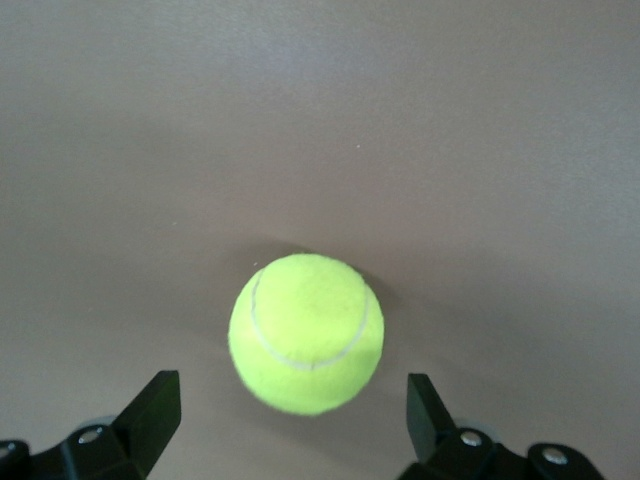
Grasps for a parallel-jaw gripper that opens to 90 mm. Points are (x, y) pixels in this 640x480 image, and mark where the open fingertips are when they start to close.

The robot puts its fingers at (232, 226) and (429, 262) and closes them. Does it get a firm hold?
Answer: No

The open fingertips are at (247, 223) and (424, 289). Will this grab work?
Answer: No

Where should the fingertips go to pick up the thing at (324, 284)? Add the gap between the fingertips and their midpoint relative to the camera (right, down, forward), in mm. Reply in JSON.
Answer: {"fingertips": [[216, 297], [404, 346]], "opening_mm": 89, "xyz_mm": [-6, 37, 177]}

